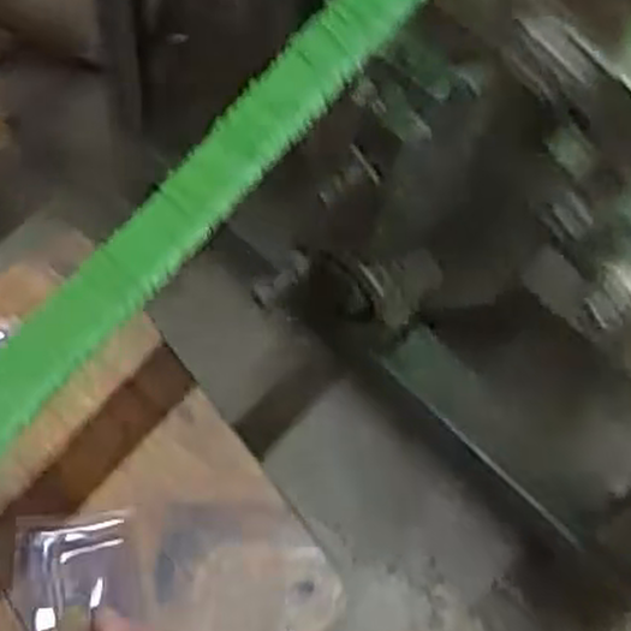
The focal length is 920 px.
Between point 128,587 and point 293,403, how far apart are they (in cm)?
57.7

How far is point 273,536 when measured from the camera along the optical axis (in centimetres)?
56.0

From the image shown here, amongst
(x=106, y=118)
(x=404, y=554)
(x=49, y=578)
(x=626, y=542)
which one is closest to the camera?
(x=49, y=578)

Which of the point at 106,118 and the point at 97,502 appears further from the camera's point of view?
the point at 106,118

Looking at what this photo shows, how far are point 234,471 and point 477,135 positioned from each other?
0.27m

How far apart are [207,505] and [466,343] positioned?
713mm

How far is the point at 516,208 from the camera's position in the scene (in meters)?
0.68

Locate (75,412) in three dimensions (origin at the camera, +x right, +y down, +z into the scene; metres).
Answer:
(-0.156, 0.063, 0.589)

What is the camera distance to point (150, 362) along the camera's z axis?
23.97 inches

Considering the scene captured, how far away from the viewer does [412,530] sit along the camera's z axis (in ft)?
3.49

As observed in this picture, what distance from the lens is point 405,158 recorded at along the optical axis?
0.66 meters

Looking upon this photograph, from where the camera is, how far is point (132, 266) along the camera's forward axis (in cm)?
42.1

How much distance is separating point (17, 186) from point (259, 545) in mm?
908

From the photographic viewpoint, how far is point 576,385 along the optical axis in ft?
3.90

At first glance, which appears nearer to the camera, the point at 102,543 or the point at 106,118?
the point at 102,543

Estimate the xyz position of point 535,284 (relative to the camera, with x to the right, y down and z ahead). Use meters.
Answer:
(0.262, -0.040, 1.146)

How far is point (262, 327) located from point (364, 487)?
219 millimetres

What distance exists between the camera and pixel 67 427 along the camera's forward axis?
58.3 centimetres

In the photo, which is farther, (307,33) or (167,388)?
(167,388)

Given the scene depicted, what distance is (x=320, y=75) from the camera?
0.45m

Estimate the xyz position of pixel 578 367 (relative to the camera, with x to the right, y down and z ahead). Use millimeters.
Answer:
(319, 60, 1178)

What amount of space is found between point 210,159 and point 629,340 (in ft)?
2.65

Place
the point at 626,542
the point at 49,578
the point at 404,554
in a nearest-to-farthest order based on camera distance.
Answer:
1. the point at 49,578
2. the point at 626,542
3. the point at 404,554
